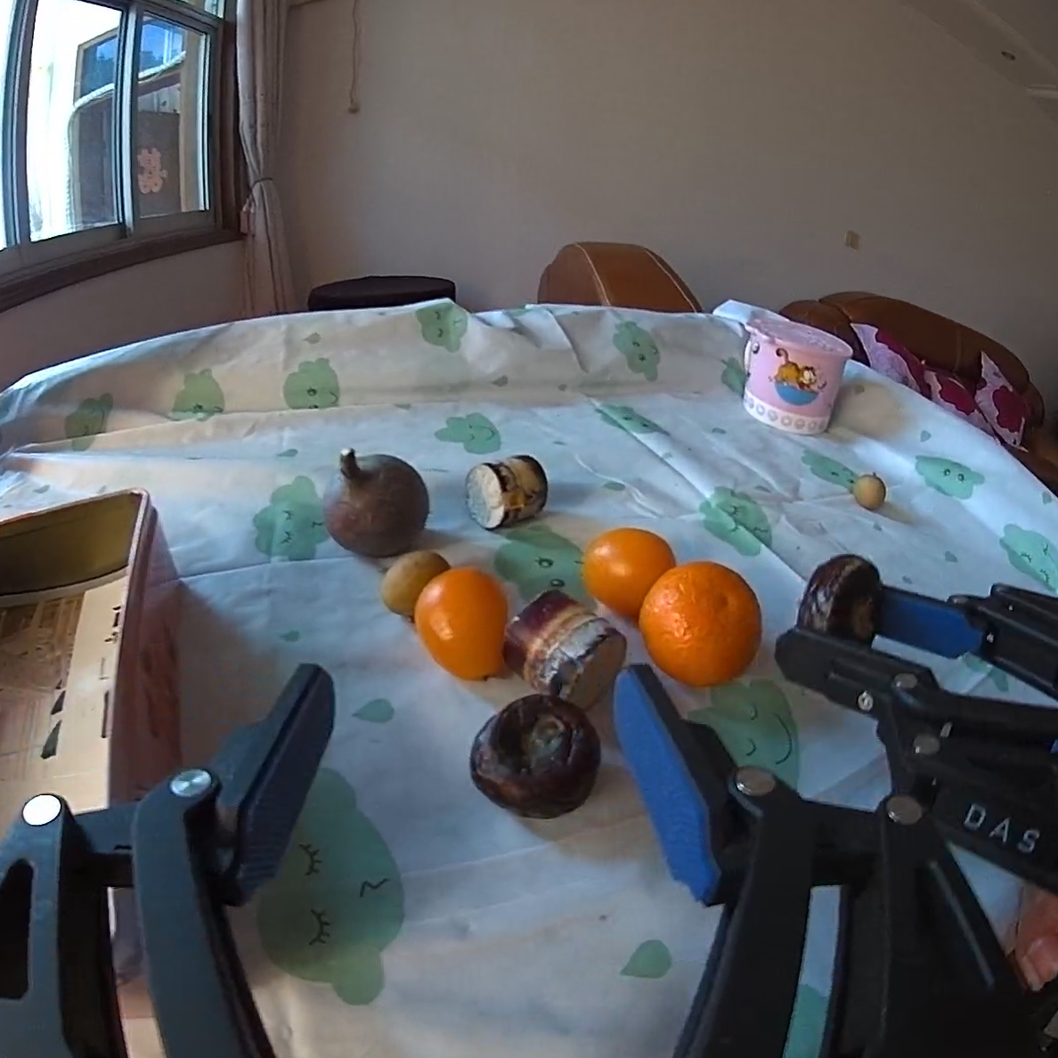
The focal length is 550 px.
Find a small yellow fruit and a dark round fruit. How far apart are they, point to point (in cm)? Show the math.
Small yellow fruit: at (406, 579), depth ≈ 20.8 cm
Dark round fruit: at (534, 760), depth ≈ 13.6 cm
Offset in the image plane ≈ 6.0 cm
Depth offset = 20.8 - 13.6 = 7.2 cm
Distance = √(offset in the image plane² + depth offset²) = √(6.0² + 7.2²) = 9.4 cm
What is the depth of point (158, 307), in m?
1.492
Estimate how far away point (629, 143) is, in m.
1.925
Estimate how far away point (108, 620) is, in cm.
20.0
